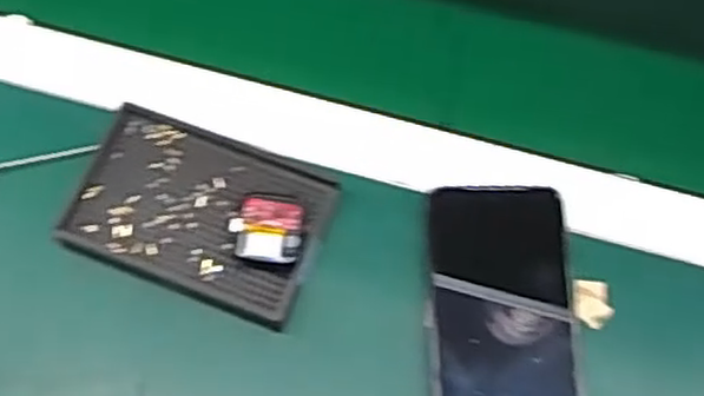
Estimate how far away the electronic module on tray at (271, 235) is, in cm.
47.4
